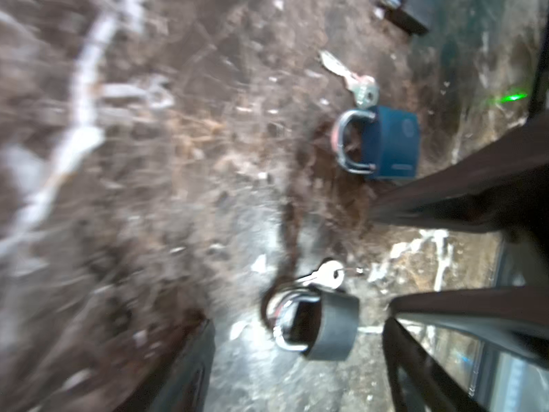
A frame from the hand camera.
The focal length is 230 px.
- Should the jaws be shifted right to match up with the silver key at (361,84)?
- yes
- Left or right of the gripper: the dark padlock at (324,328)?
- right
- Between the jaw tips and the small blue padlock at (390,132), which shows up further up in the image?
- the small blue padlock at (390,132)
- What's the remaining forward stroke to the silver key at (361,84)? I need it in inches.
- roughly 3.3 inches
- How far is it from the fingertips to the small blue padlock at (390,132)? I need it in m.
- roughly 0.105 metres
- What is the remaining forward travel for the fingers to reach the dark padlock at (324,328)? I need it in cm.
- roughly 1.3 centimetres
